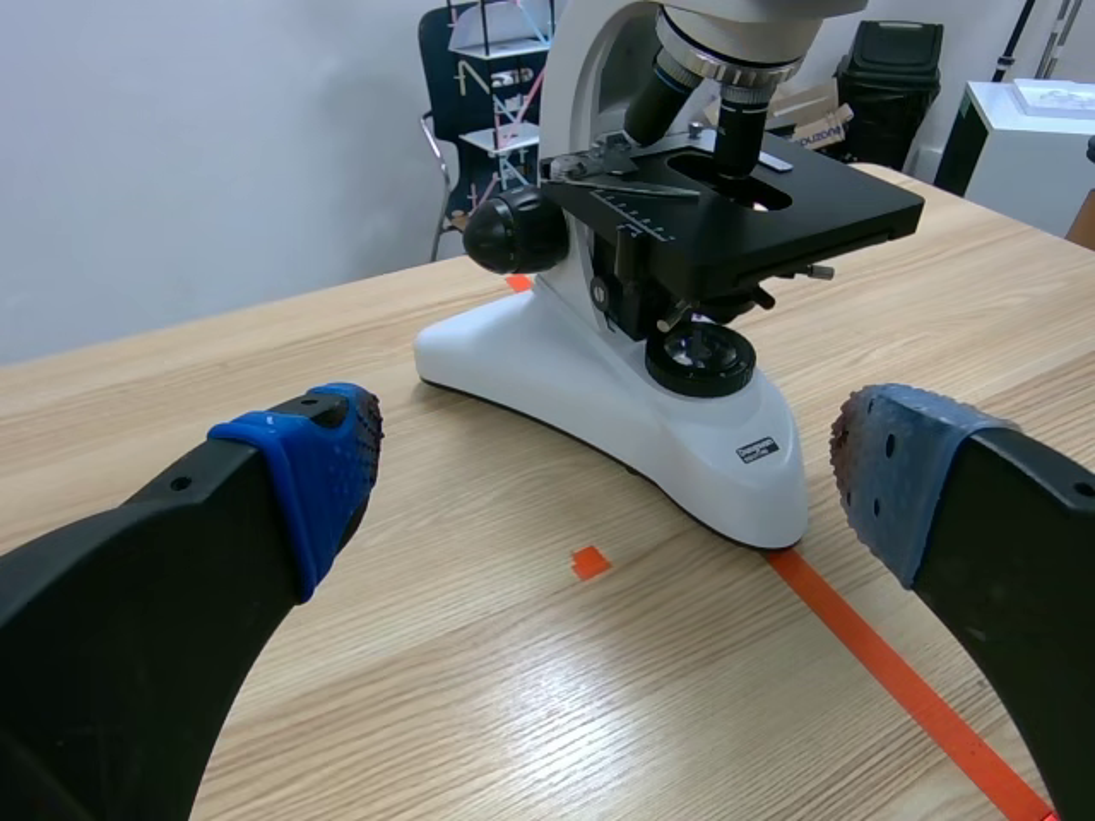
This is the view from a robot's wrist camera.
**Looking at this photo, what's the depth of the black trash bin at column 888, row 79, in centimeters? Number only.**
218.7

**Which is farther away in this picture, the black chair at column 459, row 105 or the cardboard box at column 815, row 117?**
cardboard box

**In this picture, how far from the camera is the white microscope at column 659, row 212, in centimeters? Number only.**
30.1

